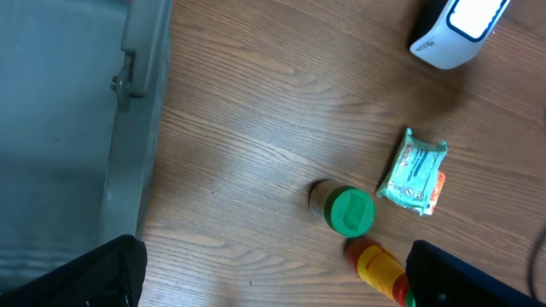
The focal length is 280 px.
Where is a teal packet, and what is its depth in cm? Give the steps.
Position in the image: (408, 183)
Endpoints: (400, 205), (425, 143)
Apparent size = √((425 − 400)² + (205 − 143)²) = 67 px
True size ≈ 10.8 cm
Distance = focal length × true size / apparent size = 280 × 10.8 / 67 = 45.1 cm
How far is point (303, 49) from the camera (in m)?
0.430
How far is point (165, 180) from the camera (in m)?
0.394
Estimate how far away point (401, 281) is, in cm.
34.8
